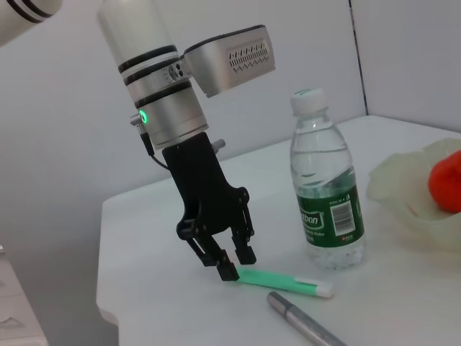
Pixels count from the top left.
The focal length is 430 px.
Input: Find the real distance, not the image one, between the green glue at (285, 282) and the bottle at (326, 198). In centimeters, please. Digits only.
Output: 9.2
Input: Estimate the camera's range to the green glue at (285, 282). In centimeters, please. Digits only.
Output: 42.5
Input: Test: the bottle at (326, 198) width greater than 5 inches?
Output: no
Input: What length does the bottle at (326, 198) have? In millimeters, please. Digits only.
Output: 178
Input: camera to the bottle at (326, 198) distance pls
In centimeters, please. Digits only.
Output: 40.8
